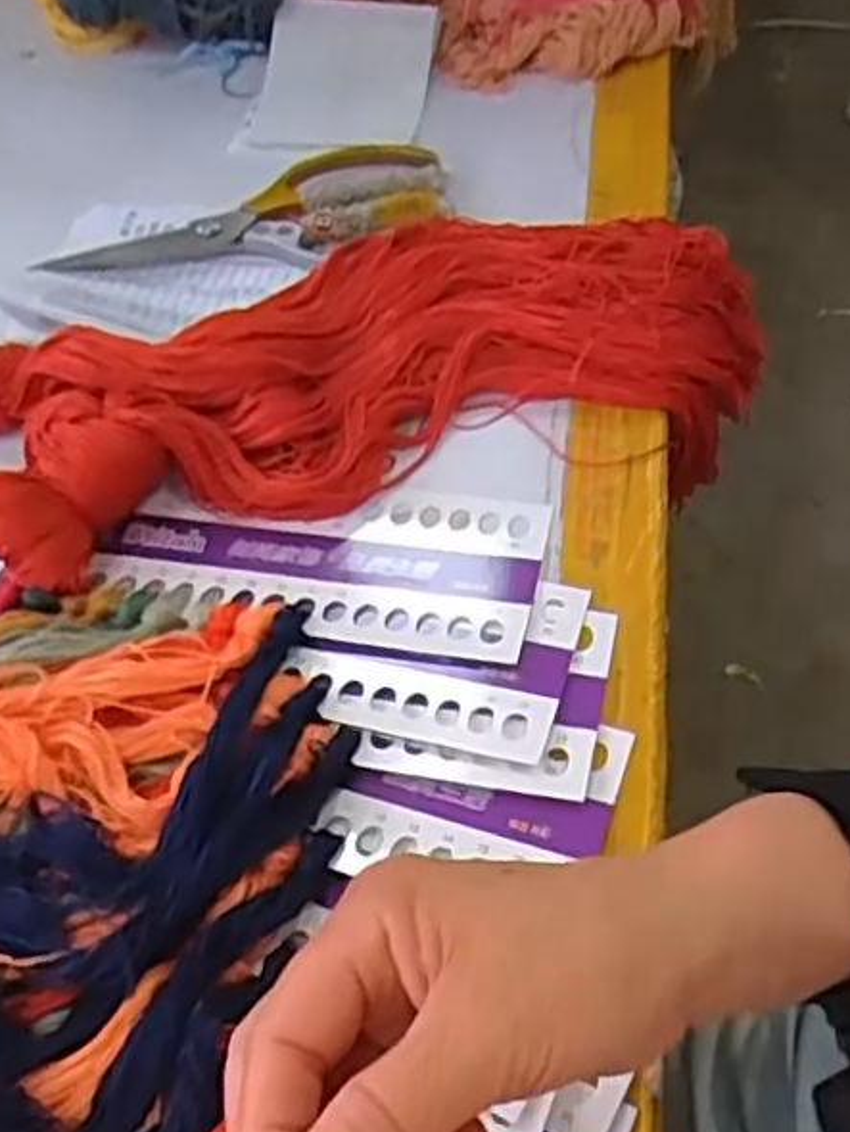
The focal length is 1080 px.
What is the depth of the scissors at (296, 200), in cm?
59.3
